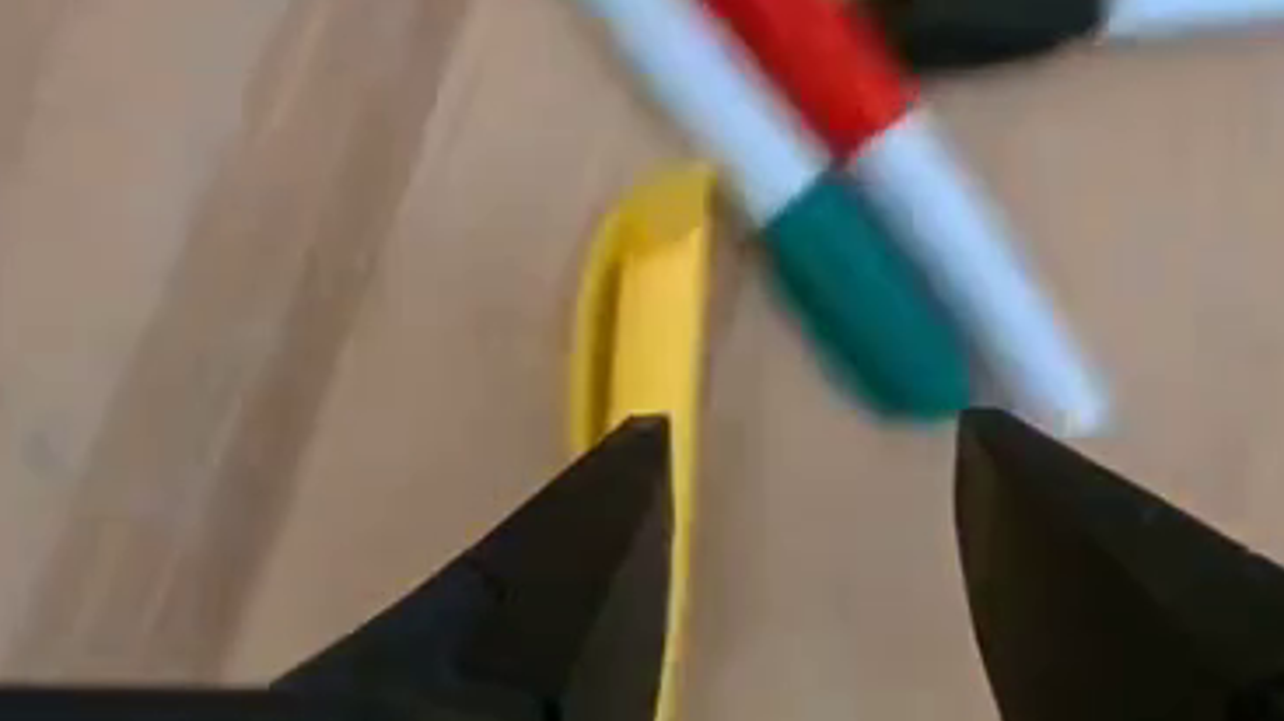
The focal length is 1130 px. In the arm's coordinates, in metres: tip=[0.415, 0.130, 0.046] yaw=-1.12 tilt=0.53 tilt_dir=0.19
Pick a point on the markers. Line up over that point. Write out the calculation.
Markers: at (802, 36)
Going straight down, the gripper lands at: (720, 445)
Gap right in the image ≈ 0.009 m
Gap up in the image ≈ 0.055 m
Image right, in the arm's axes = (cos(yaw), sin(yaw)) = (cos(-1.12), sin(-1.12)) = (0.436, -0.900)
Image up, in the arm's axes = (-sin(yaw), cos(yaw)) = (0.900, 0.436)
Move = gap right × image right + gap up × image up = 0.009 × (0.436, -0.900) + 0.055 × (0.900, 0.436) = (0.053, 0.016) m
Goal = tip + move = (0.415, 0.130) + (0.053, 0.016) = (0.468, 0.146) m
Distance to move = √(0.053² + 0.016²) = 0.055 m
Lined up already (within 0.02 m)? 0.055 ≥ 0.02, so no
